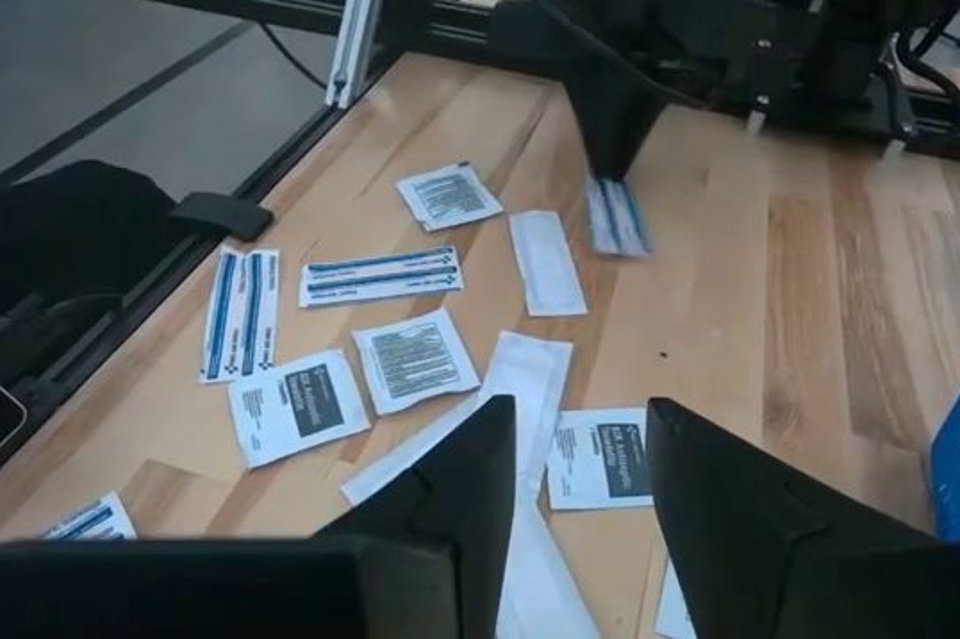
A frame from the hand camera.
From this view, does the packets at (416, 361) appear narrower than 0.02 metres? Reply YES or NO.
NO.
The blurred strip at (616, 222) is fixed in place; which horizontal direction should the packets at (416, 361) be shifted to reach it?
Right.
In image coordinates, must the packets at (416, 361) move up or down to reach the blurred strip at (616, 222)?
Up.
